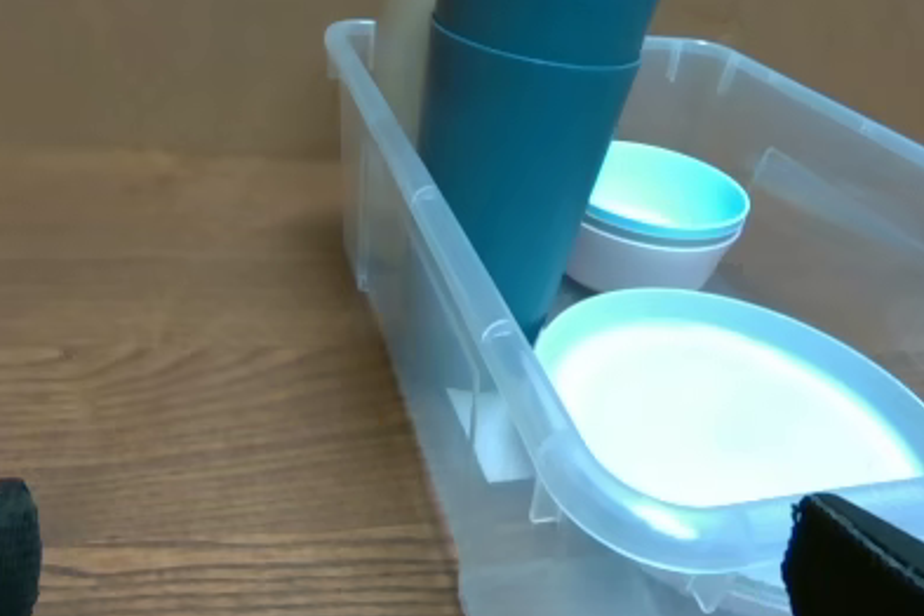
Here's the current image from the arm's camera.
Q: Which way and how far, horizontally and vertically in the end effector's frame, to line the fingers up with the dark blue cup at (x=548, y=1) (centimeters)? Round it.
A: 5cm to the right and 3cm up
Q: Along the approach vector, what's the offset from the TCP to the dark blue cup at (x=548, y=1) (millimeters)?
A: 211mm
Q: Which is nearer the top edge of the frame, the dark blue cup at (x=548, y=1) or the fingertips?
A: the dark blue cup at (x=548, y=1)
